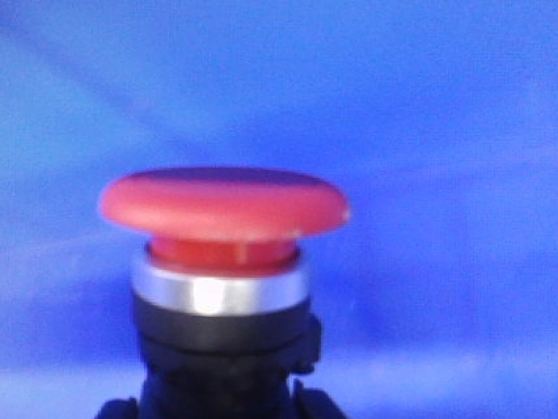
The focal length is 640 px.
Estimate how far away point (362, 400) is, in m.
0.16
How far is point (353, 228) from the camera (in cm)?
16.5
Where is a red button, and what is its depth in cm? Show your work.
Pixel: (236, 220)
Edges: (110, 221), (346, 221)
Size in pixels = 346 - 110 = 236 px
Real size ≈ 3.4 cm
Depth = focal length * real size / size in pixels = 640 * 3.4 / 236 = 9.2 cm
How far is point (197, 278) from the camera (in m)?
0.09
